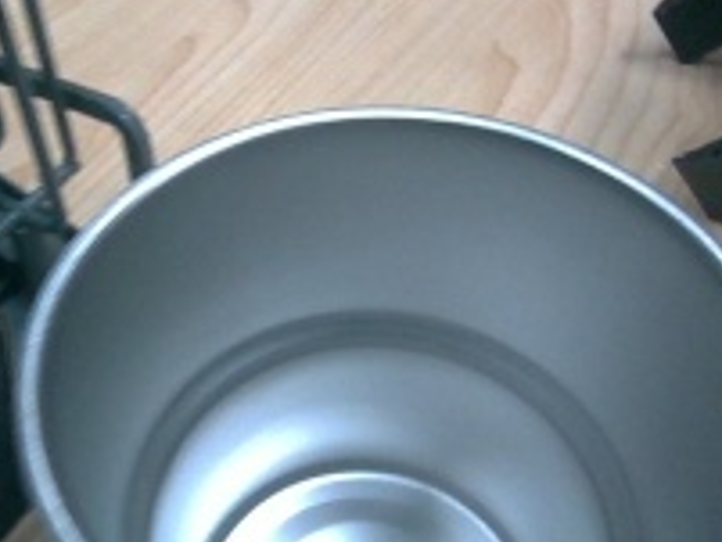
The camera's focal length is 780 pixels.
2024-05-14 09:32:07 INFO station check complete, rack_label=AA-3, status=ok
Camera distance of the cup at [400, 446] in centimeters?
13.7 centimetres

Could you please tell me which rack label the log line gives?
The rack label in the log line is AA-3.

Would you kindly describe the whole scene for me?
The photo looks down into a large, round, silvery-grey container with a shiny rim and a raised circular shape at its base. Dark, thin bars, like part of a wire rack, are at the left edge, and two dark blocky shapes are at the right edge. Light wood-grain surface is visible behind everything, and the image is a little blurry.

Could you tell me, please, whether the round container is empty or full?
It looks empty.

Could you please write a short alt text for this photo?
A slightly blurry view from above into a round grey metallic container on a wood-grain surface.

